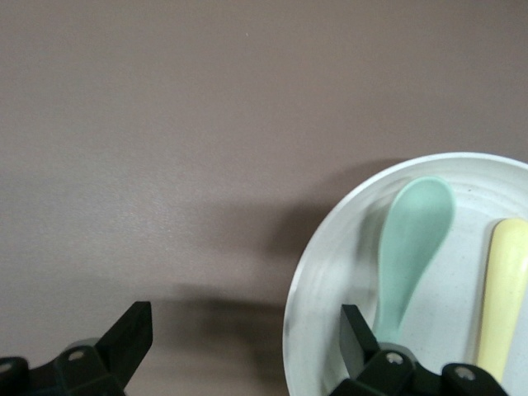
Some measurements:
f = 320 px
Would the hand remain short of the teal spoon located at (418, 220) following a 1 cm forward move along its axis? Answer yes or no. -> Yes.
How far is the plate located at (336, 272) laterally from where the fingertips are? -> 5.2 cm right.
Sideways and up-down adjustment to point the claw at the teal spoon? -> 9.9 cm right; 4.9 cm up.
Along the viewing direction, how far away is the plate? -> Around 18.9 cm.
